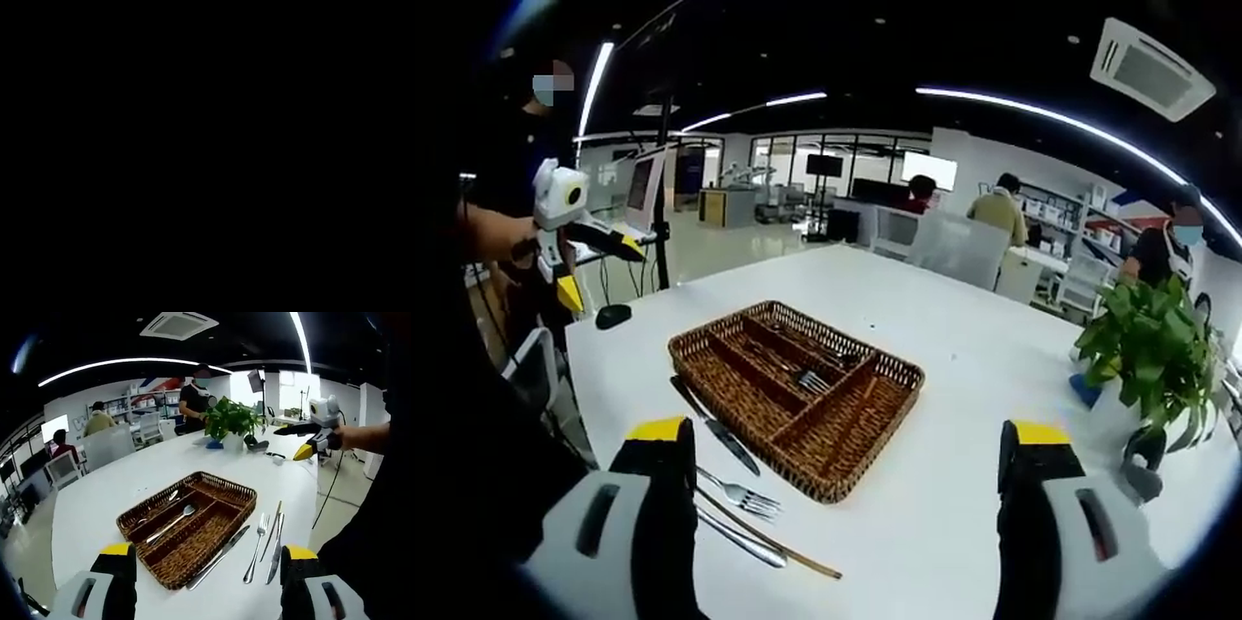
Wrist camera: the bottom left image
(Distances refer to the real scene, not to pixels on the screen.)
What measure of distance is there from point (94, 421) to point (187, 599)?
94.72 inches

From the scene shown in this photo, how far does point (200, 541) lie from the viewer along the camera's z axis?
1.029ft

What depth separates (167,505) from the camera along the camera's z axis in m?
0.45

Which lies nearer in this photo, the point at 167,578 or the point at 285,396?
the point at 167,578

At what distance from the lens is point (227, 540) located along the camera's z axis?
0.31 m

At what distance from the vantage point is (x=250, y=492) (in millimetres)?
422

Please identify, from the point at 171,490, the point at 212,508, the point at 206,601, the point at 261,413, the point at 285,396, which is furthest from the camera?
the point at 285,396

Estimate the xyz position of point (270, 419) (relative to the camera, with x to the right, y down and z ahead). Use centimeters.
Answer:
(155.0, -114.6, 310.4)

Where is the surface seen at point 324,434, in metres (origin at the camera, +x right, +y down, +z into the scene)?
(0.270, -0.081, 0.240)

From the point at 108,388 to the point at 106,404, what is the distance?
0.62 meters

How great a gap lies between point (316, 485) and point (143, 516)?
2.222 ft

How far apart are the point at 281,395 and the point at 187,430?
4621 mm

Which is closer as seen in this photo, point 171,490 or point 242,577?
point 242,577

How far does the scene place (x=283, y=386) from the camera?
13.804 feet

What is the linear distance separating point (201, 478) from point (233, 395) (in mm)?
5885

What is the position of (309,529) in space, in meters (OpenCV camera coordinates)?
(0.290, 0.173, 0.295)

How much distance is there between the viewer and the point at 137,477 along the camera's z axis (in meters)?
0.67

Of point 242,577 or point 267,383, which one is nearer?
point 242,577

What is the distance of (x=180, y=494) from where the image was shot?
487 millimetres

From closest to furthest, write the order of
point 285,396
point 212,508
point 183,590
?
point 183,590 < point 212,508 < point 285,396

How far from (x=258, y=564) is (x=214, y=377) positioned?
23.122 feet

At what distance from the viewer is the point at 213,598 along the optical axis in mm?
185

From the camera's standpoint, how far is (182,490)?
0.49 meters
